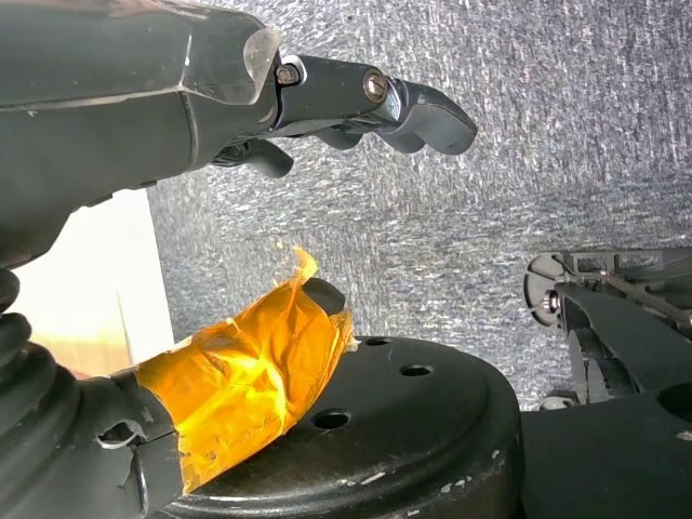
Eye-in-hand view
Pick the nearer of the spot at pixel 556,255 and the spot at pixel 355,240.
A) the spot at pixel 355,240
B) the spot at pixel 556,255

B

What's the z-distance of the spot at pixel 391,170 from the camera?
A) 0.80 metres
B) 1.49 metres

A

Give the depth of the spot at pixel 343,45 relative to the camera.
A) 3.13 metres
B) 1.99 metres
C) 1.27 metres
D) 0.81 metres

D

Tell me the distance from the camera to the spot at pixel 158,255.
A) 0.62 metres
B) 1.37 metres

B

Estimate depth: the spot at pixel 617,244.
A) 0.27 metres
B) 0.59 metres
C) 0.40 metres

B

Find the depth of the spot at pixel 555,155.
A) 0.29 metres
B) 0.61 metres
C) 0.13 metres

B

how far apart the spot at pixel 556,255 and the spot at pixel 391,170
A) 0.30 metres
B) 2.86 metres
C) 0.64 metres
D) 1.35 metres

A

